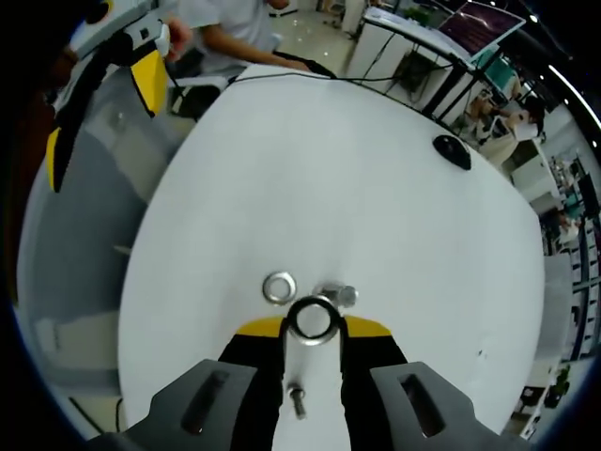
[INFO] pixel (248, 300) z-depth: 195 mm
[INFO] pixel (363, 138) camera range: 282 mm
[INFO] distance from camera to pixel (298, 85): 302 mm
[INFO] pixel (405, 322) distance from lens: 211 mm
[INFO] pixel (264, 194) z-depth: 231 mm
[INFO] pixel (247, 281) camera distance: 201 mm
